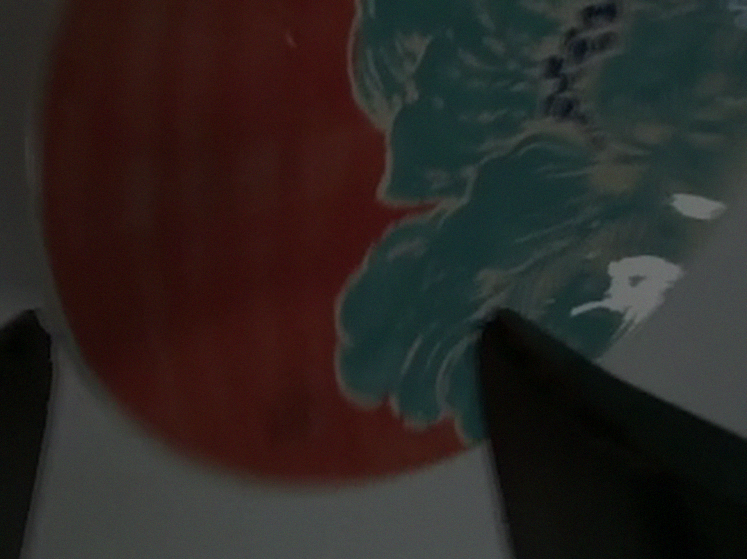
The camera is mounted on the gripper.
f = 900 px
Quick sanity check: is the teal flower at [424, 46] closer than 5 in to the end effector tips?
Yes.

